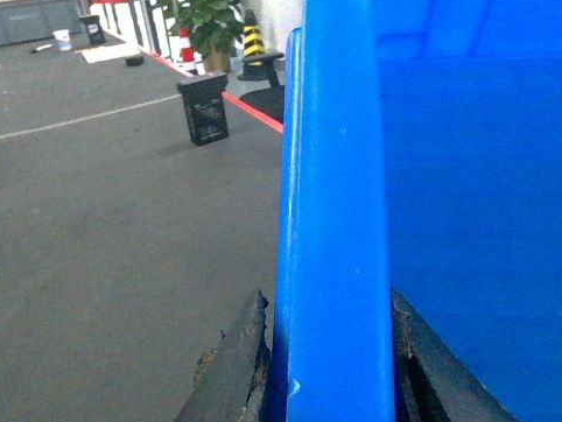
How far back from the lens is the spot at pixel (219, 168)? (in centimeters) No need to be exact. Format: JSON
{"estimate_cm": 87}

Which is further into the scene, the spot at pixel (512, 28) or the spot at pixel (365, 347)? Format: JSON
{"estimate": "spot at pixel (512, 28)"}

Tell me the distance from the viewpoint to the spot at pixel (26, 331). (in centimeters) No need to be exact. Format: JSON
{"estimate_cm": 54}

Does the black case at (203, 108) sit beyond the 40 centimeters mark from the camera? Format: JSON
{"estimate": true}

